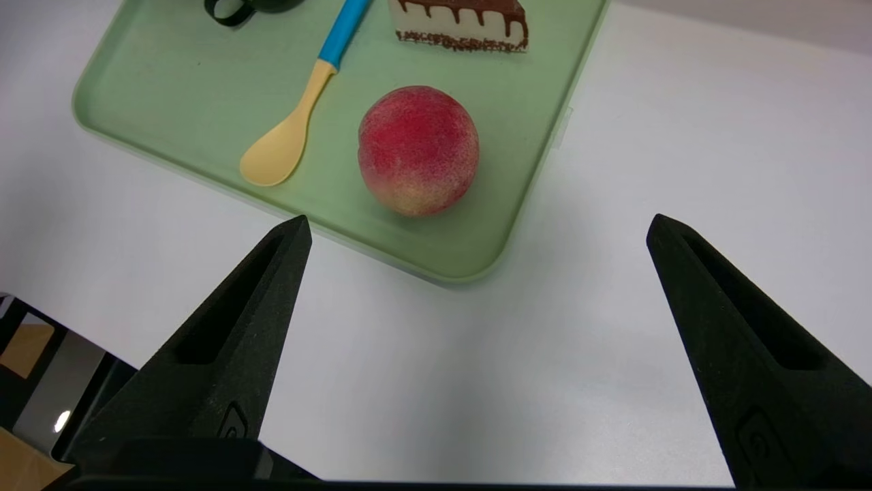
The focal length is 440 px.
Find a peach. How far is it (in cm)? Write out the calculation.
Pixel: (419, 135)
Edge pixels: (418, 86), (418, 215)
Apparent size = 215 - 86 = 129 px
Actual size ≈ 7.2 cm
Distance = focal length · actual size / apparent size = 440 · 7.2 / 129 = 24.6 cm
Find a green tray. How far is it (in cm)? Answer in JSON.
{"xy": [192, 84], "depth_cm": 35.4}
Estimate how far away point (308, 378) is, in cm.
29.0
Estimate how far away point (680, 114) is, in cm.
28.0
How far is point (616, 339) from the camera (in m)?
0.260
